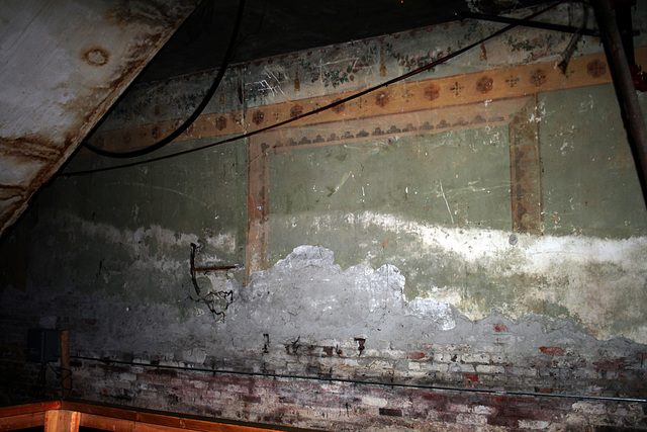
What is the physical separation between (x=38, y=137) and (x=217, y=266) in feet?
5.89

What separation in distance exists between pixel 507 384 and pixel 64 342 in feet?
13.8

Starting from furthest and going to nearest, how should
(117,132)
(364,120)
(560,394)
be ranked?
(117,132)
(364,120)
(560,394)

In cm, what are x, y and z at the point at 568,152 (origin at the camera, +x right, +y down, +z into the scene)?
(162, -42, 327)

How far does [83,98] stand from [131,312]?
2.36 m

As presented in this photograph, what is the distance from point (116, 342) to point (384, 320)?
2699mm

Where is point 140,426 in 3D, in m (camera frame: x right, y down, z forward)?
(-0.92, 1.06, 2.48)

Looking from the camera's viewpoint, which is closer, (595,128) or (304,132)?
(595,128)

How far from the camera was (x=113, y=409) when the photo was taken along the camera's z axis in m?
2.57

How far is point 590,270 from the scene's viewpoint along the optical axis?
10.4 ft

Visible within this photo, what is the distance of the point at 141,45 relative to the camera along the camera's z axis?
301 centimetres

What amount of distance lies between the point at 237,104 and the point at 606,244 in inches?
122

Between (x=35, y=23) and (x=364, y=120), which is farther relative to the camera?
(x=364, y=120)

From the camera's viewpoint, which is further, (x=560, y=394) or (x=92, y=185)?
(x=92, y=185)

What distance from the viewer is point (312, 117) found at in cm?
409

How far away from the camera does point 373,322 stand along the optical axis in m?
3.71

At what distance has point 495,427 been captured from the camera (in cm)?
326

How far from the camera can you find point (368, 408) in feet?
11.9

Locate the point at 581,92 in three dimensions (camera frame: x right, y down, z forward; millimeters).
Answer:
(1704, -813, 3258)

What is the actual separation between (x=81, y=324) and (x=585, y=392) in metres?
4.47

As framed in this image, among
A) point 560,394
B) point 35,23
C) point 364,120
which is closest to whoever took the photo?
point 35,23

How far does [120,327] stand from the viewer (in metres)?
4.73

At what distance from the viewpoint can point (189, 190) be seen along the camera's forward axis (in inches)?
179
